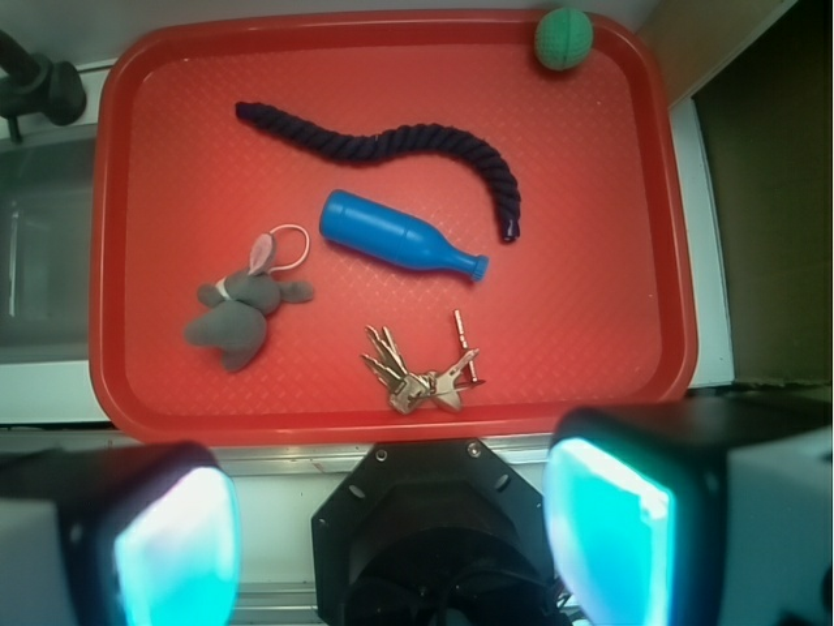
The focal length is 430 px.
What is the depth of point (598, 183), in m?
0.304
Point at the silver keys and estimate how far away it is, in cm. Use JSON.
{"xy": [407, 393], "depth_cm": 28.1}
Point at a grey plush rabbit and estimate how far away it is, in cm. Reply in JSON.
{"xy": [237, 318], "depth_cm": 27.2}
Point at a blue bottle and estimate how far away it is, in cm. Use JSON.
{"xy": [400, 236], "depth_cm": 27.2}
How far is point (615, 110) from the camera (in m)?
0.310
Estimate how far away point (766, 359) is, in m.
0.271
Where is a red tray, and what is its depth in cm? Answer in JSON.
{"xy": [392, 183], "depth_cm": 30.3}
